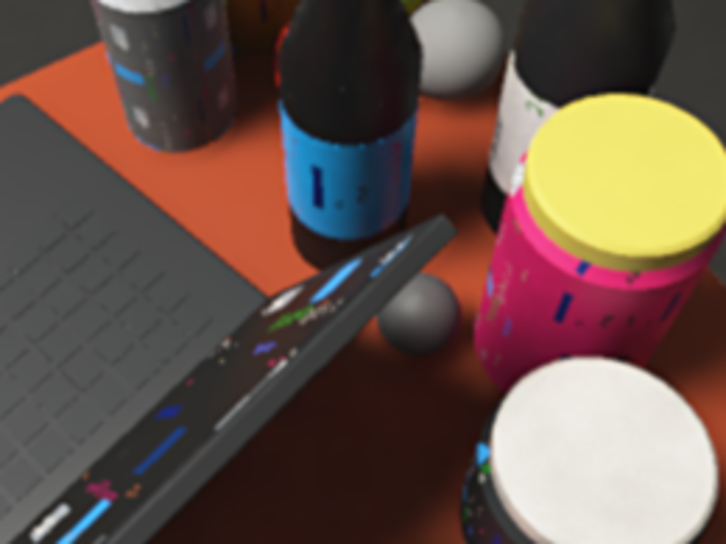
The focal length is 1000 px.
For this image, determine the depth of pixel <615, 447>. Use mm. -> 383 mm
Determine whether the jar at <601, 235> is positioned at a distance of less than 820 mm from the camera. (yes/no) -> Yes
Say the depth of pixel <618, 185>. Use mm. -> 375 mm
